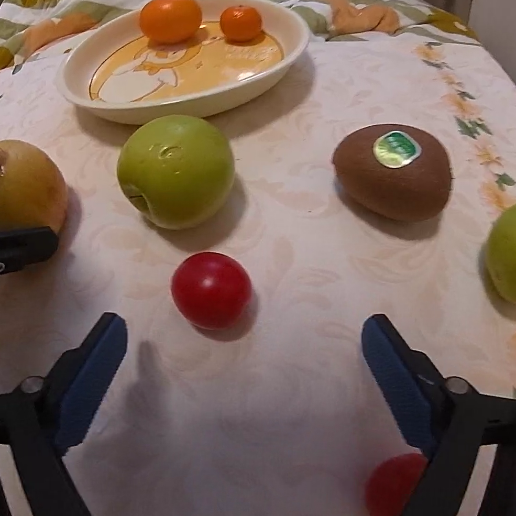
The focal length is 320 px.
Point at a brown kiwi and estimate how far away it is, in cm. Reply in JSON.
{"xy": [393, 172], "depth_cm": 13.0}
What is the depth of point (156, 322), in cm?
13.8
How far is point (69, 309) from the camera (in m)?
0.142
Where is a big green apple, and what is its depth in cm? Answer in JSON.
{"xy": [175, 169], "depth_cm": 12.6}
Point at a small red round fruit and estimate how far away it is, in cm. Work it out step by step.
Location: (212, 289)
Edge pixels: (183, 262), (240, 318)
Size in the image = sqrt((240 - 183)^2 + (318 - 262)^2) = 80 px
Actual size ≈ 3.2 cm
Distance = focal length * actual size / size in the image = 320 * 3.2 / 80 = 12.8 cm
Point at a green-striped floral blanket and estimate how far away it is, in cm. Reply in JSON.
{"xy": [43, 10], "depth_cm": 71.4}
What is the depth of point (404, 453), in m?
0.100
